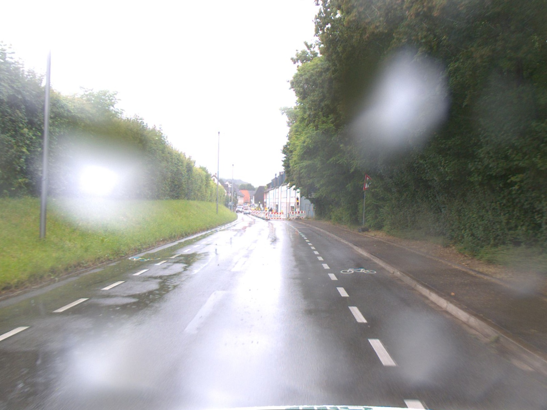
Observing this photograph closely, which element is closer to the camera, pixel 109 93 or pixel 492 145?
pixel 492 145

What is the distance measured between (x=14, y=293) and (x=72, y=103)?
12.8 metres

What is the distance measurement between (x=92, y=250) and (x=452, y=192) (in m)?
10.3

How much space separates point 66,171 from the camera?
2078cm

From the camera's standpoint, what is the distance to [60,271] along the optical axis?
11.4 m

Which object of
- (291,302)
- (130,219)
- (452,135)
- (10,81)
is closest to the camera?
(291,302)

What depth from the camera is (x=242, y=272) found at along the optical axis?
12.3 metres

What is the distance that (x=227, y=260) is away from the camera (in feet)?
48.9

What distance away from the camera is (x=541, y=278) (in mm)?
9522

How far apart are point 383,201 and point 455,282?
19745 mm

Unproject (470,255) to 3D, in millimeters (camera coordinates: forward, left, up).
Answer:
(13719, -4979, -1218)

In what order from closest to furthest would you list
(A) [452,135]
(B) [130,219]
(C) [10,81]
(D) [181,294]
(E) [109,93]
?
(D) [181,294] → (A) [452,135] → (C) [10,81] → (B) [130,219] → (E) [109,93]

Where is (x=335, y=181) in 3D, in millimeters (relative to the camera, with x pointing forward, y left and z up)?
(39679, -4492, 1606)

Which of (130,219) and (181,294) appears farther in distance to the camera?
(130,219)

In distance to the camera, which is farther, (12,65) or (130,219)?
(130,219)

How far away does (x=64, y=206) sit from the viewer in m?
18.3

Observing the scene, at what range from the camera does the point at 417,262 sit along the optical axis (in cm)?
1316

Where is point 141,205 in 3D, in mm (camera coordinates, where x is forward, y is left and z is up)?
(28268, 6656, -38)

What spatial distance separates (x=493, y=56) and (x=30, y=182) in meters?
14.6

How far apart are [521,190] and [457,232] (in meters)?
4.61

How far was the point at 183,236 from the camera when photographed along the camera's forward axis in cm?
2536

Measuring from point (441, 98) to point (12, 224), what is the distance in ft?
33.5

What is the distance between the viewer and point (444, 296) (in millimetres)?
8547
